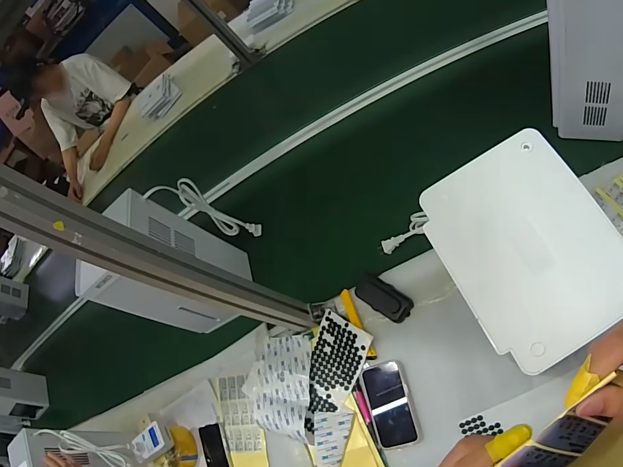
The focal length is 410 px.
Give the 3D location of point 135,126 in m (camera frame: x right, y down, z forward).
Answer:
(-0.694, -0.410, 1.454)

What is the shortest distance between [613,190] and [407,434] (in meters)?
0.558

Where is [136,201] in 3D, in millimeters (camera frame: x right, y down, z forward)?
(-312, -59, 684)

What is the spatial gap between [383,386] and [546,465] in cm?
49.8

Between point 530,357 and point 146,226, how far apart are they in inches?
24.25

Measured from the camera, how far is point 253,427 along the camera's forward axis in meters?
0.764

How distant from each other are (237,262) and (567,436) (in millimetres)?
795

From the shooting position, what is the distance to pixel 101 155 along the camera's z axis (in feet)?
5.067

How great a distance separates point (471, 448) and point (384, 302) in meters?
0.502

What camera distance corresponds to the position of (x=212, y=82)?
1328mm

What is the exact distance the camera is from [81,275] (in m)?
0.675

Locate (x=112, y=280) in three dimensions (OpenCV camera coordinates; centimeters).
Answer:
(-35.4, 7.3, 66.1)

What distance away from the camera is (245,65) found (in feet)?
4.069

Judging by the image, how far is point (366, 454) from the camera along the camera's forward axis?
0.640 metres

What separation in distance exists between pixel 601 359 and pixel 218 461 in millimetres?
823

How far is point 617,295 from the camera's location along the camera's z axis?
258mm

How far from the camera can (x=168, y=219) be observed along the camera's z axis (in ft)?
2.442

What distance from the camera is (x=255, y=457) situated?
2.431ft
